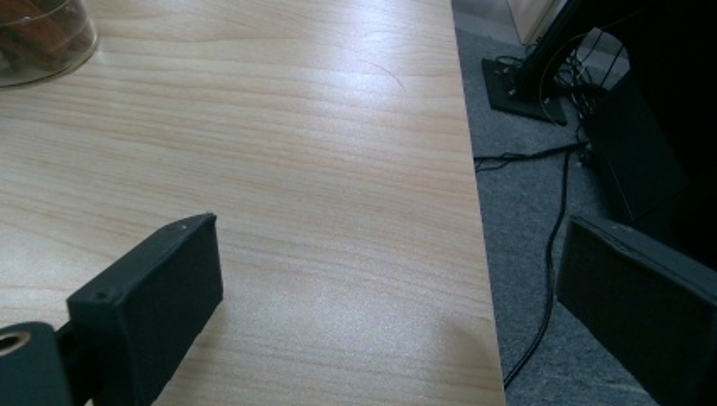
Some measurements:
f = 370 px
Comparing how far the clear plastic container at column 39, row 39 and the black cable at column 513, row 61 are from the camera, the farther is the black cable.
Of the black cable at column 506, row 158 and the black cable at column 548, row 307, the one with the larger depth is the black cable at column 506, row 158.
